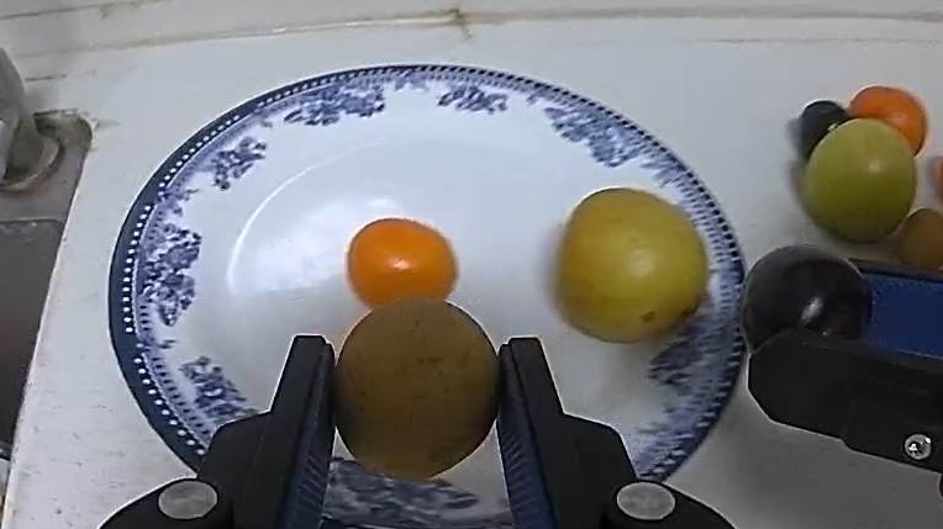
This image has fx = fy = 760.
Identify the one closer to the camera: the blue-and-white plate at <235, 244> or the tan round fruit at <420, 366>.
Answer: The tan round fruit, I think.
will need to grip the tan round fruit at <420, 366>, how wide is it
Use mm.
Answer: That'd be about 24 mm.
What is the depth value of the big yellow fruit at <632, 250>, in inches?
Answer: It's 8.5 in away.
